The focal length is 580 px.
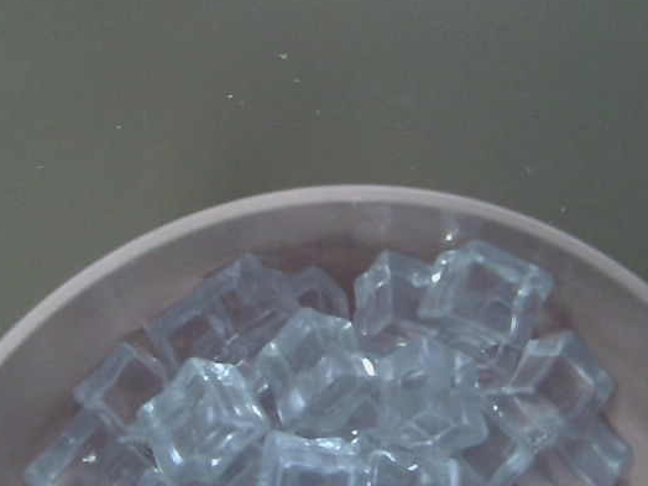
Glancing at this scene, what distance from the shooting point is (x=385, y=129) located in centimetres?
21.9

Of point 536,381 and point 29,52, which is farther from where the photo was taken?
point 29,52

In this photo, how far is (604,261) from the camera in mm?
124

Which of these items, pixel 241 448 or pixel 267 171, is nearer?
pixel 241 448

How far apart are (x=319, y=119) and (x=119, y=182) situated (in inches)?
3.09

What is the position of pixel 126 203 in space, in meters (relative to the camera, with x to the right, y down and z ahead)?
(-0.073, -0.015, 0.211)

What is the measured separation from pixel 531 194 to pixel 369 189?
123 millimetres

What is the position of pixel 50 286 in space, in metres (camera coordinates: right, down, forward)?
(-0.101, 0.016, 0.209)

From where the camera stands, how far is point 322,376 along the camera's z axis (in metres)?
0.152

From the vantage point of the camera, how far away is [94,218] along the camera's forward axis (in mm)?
211

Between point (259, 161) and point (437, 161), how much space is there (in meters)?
0.067

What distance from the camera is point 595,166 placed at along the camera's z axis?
0.224m

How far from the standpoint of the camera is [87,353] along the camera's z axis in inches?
5.31

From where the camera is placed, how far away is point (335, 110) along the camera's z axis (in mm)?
217

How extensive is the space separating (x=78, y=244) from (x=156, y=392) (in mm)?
88

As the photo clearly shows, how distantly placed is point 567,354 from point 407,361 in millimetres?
43

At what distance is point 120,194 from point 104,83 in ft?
0.138

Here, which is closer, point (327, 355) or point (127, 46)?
point (327, 355)

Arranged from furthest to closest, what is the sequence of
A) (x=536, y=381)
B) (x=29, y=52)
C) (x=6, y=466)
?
(x=29, y=52), (x=536, y=381), (x=6, y=466)

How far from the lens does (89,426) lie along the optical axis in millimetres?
148

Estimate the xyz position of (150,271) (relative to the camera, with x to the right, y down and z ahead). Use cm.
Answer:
(-3.8, 0.6, 12.6)

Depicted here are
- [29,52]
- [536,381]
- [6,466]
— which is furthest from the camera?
[29,52]

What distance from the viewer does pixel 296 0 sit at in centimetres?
21.7
